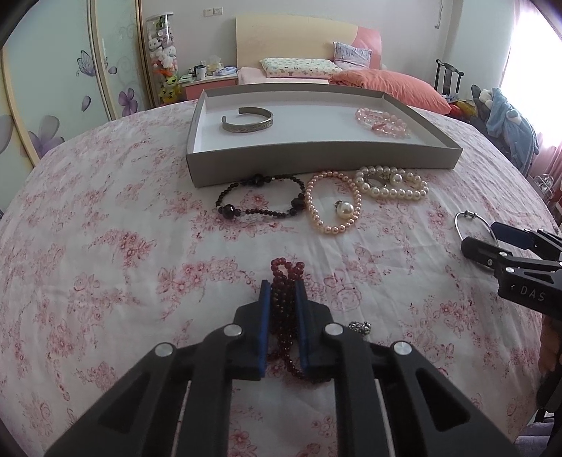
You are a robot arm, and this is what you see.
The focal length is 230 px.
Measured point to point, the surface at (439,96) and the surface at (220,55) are seventy-two inches apart.
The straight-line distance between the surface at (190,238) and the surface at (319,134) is eight inches.
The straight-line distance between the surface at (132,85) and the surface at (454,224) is eighty-three inches.
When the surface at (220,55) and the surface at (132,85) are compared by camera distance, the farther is the surface at (220,55).
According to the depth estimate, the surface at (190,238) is six inches from the camera.
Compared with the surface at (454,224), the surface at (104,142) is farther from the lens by four inches.
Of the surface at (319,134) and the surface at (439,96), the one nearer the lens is the surface at (319,134).
